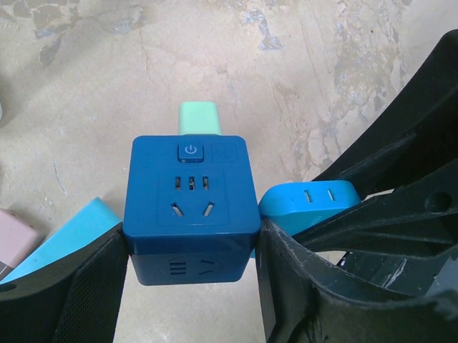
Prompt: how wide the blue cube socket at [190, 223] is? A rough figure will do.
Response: Roughly 6 cm.

